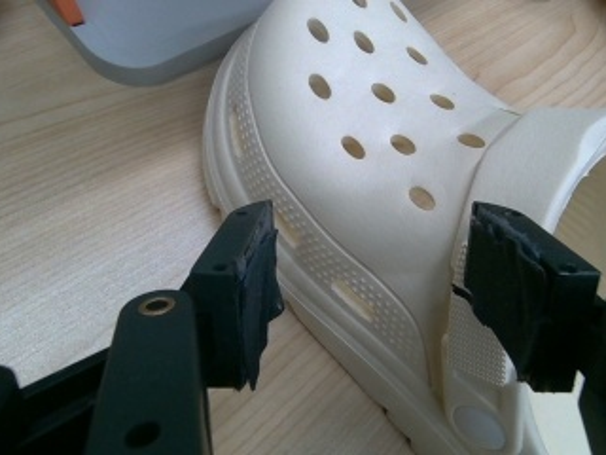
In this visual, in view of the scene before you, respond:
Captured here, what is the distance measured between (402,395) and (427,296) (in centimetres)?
4.3

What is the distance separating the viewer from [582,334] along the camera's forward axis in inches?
2.71

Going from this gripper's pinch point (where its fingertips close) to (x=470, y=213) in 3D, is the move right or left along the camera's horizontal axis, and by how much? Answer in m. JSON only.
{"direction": "right", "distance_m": 0.022}

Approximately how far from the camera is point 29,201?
160 mm

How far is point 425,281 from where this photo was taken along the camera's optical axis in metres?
0.122

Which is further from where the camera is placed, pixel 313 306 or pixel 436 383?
pixel 313 306

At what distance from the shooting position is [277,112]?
13.7cm

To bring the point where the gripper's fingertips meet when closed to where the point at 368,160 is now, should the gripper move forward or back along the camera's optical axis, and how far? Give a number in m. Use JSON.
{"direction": "forward", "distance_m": 0.019}

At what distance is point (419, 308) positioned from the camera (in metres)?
0.124

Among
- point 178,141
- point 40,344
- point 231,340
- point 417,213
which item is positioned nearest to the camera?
point 231,340

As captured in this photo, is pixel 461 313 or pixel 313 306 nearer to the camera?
pixel 461 313

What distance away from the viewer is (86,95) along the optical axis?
0.180m

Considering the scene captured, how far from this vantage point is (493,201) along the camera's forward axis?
0.309ft

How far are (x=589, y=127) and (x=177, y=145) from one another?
154 mm

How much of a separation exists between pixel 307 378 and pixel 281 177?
0.082 metres

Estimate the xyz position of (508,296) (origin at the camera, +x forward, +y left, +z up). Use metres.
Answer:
(0.079, -0.041, -0.014)

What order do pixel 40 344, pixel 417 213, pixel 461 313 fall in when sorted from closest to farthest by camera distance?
pixel 461 313 → pixel 417 213 → pixel 40 344

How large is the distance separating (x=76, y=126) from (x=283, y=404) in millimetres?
140

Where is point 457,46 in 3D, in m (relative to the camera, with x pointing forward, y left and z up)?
(0.258, -0.100, 0.117)

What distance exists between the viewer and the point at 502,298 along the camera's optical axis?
8.1cm

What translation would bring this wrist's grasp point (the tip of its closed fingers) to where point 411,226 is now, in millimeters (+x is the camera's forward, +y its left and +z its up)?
(12, -15, 2)

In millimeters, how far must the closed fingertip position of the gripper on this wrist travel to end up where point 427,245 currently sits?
21

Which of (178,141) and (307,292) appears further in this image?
(178,141)

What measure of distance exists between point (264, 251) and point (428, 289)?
5.8 centimetres

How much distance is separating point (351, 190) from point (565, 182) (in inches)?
2.36

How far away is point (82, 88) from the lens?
0.181m

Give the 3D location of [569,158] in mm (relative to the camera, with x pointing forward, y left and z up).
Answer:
(95, -64, 17)
